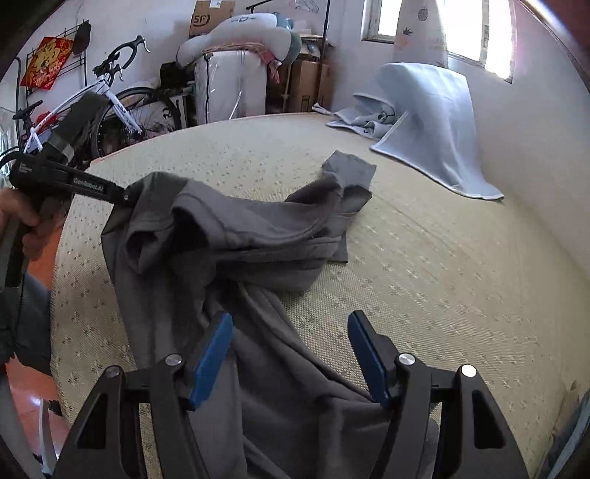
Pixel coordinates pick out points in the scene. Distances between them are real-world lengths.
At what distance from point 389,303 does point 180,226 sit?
23.0 cm

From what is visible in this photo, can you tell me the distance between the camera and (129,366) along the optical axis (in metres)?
0.156

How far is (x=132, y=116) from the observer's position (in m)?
0.959

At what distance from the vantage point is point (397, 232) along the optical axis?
33.3 cm

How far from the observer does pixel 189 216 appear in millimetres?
170

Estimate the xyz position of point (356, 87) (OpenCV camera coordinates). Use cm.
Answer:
(40.5, -104.3, 108.9)

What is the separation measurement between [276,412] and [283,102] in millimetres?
1539

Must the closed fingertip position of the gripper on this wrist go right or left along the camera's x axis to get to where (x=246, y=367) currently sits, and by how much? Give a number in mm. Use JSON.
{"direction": "left", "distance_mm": 38}

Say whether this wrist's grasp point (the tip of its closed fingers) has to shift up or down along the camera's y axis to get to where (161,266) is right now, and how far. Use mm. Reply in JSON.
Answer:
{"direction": "up", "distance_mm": 25}

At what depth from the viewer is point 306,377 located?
154 millimetres

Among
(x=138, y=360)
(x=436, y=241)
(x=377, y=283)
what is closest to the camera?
(x=138, y=360)

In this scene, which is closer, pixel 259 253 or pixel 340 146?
pixel 259 253

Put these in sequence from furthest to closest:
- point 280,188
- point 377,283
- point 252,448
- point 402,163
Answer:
point 402,163
point 280,188
point 377,283
point 252,448

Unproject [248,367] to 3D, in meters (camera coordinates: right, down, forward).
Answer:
(-0.035, 0.093, 0.171)

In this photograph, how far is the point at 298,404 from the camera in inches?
5.92

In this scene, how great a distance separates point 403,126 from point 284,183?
62.1cm

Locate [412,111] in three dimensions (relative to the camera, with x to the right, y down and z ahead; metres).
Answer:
(0.472, -0.559, 0.661)

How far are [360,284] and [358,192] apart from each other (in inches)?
6.51

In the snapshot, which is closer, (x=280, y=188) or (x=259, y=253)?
(x=259, y=253)

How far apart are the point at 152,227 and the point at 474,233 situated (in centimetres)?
54.6

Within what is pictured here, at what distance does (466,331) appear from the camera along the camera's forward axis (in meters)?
0.211

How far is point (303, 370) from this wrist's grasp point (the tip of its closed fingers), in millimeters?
60

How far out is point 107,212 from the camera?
1.061ft

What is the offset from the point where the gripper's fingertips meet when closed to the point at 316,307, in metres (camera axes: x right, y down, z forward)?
(0.026, 0.018, 0.101)

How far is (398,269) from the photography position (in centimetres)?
27.8

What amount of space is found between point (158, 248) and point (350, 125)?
2.934 ft
